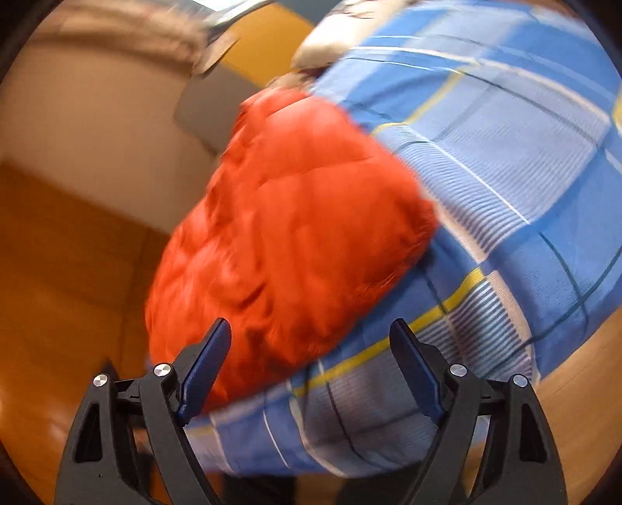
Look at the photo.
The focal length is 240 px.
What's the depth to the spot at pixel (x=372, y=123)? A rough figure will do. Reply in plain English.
It's roughly 198 mm from the lens.

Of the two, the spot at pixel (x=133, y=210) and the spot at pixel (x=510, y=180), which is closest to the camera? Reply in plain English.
The nearer one is the spot at pixel (x=510, y=180).

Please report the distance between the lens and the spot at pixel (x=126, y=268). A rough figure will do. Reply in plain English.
1228 mm, roughly.

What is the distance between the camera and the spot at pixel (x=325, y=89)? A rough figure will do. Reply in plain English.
The camera is 323 mm from the spot at pixel (x=325, y=89).

